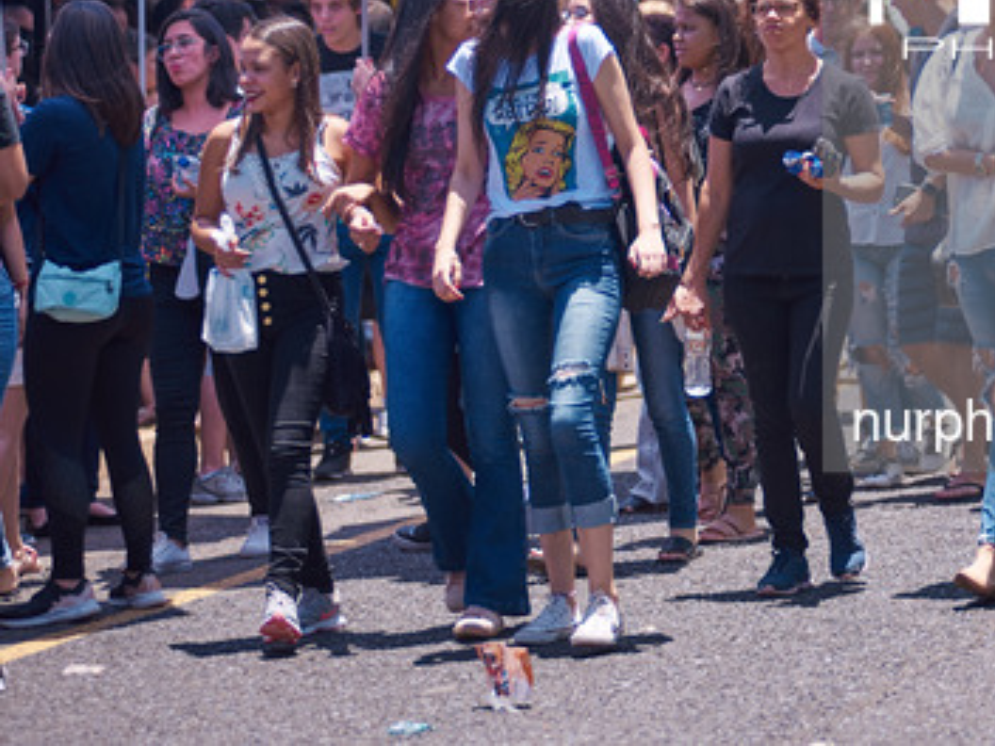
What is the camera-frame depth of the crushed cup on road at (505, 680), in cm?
1058.1
